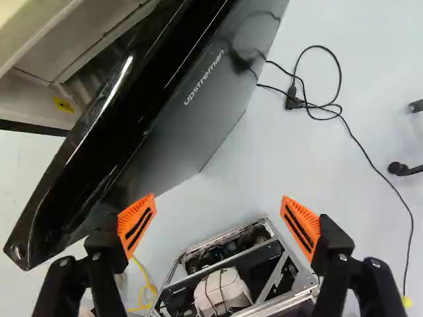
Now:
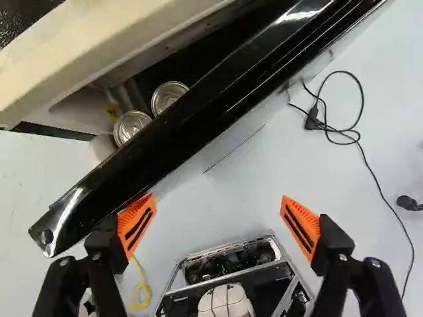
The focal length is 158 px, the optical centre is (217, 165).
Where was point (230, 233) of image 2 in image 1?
[226, 222]
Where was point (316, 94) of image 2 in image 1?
[293, 73]
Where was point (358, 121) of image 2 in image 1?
[338, 94]
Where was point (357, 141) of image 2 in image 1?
[339, 114]
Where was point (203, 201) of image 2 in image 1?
[194, 194]
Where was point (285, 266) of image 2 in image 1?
[276, 244]
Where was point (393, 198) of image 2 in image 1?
[384, 166]
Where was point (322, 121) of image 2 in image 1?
[302, 99]
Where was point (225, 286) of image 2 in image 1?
[219, 271]
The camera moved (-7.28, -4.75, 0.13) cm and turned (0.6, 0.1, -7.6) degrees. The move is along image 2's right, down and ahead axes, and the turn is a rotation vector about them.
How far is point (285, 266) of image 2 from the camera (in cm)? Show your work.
Same point in image 1: (276, 244)
Lens distortion: small
Without the rotation = (276, 244) rotated by (-0.6, -0.1, 7.6) degrees = (265, 253)
Disparity in x = 265 - 285 = -20 px
Pixels from centre = 265 - 217 = 48 px
Depth = (focal length * move right - pixels from centre * move ahead) / disparity = (158 * (-7.28) - 48 * 0.13) / (-20) = (-1150.24 - 6.24) / (-20) = -1156.48 / (-20) = 57.8 cm
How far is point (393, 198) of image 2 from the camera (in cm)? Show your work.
Same point in image 1: (384, 166)
Lens distortion: too large to triangulate
Depth by eye ~ 87.5 cm
